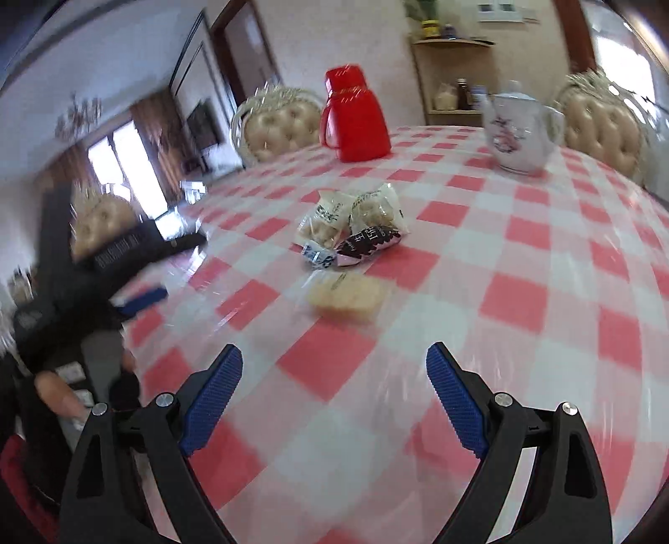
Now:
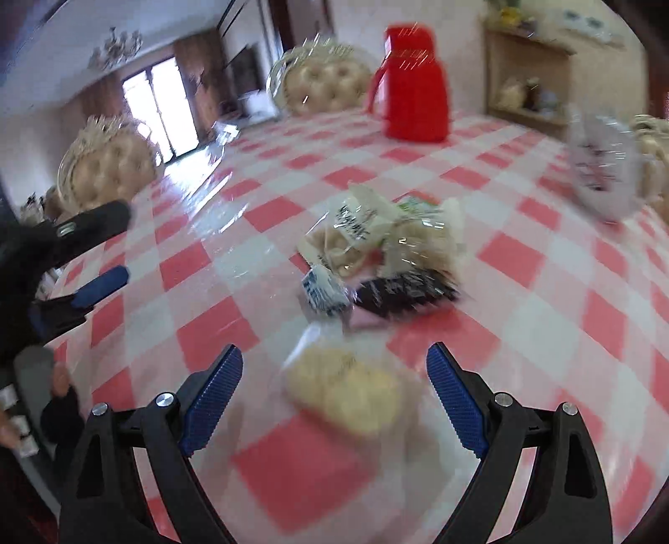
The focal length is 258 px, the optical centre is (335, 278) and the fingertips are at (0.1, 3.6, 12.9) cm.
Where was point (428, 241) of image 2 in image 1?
[376, 208]
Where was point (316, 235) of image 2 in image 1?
[305, 229]
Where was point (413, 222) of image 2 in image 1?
[365, 201]
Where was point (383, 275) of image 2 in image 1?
[352, 235]
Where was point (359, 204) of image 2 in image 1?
[329, 203]
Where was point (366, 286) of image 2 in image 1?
[343, 243]
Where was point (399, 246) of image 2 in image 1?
[359, 218]
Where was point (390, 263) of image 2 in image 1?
[355, 228]
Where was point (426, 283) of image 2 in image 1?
[379, 230]
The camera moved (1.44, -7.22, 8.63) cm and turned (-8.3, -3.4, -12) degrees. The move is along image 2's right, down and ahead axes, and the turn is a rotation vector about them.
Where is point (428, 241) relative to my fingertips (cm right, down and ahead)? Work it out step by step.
Same point in image 1: (376, 208)
Lens distortion: small
Without the rotation = (376, 208) rotated by (8.3, 3.4, 12) degrees = (413, 178)
Parallax in y = 178 - 241 = -63 px
Pixels from centre = 178 - 278 = -100 px
Depth = (focal length * move down - pixels from centre * move ahead) / parallax = (258 * (-7.22) - (-100) * 8.63) / (-63) = (-1862.76 - (-863)) / (-63) = -999.76 / (-63) = 15.9 cm
Right of the camera ≈ 6.0 cm
Down from the camera ≈ -2.3 cm
From the fingertips = (right, down, depth) - fingertips = (6.0, -2.3, 15.9) - (0.1, 3.6, 12.9) = (5.9, -5.9, 3.0) cm
Between the fingers? no
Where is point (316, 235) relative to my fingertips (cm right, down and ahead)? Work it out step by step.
Same point in image 1: (305, 229)
Lens distortion: small
Without the rotation = (305, 229) rotated by (8.3, 3.4, 12) degrees = (335, 186)
Parallax in y = 186 - 235 = -49 px
Pixels from centre = 186 - 278 = -92 px
Depth = (focal length * move down - pixels from centre * move ahead) / parallax = (258 * (-7.22) - (-92) * 8.63) / (-49) = (-1862.76 - (-793.96)) / (-49) = -1068.8 / (-49) = 21.8 cm
Right of the camera = (x - centre x) * depth / focal length = (316 - 335) * 21.8 / 258 = -1.6 cm
Down from the camera = (y - centre y) * depth / focal length = (235 - 278) * 21.8 / 258 = -3.6 cm
From the fingertips = (right, down, depth) - fingertips = (-1.6, -3.6, 21.8) - (0.1, 3.6, 12.9) = (-1.7, -7.2, 8.9) cm
Between the fingers? no
